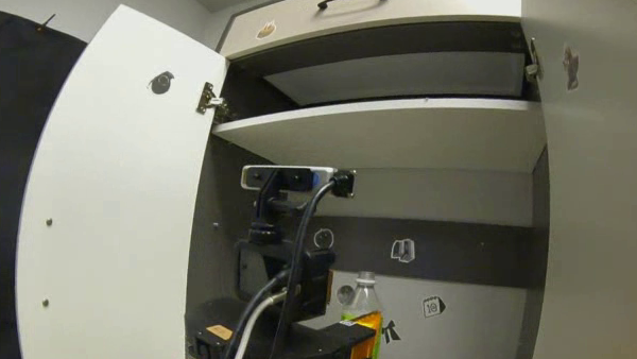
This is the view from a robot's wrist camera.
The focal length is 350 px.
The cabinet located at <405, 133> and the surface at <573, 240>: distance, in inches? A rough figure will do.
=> Straight line: 12 in.
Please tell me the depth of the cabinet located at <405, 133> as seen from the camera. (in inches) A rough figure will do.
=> Depth: 19 in.
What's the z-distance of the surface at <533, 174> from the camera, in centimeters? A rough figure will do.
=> About 51 cm from the camera.
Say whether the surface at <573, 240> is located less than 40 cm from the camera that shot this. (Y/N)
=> Y
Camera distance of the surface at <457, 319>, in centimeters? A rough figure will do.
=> Looks like 48 cm.
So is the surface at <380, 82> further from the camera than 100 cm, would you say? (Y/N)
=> N
